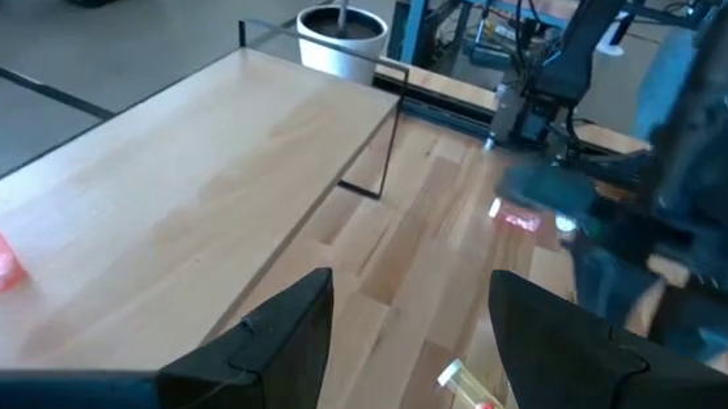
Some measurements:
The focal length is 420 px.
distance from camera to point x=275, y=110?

0.410 m.

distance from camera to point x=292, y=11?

3.277 m.

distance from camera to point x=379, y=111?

0.433 m.

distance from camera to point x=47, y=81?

2.191 m.

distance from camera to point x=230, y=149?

0.358 m.

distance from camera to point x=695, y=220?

0.195 m.

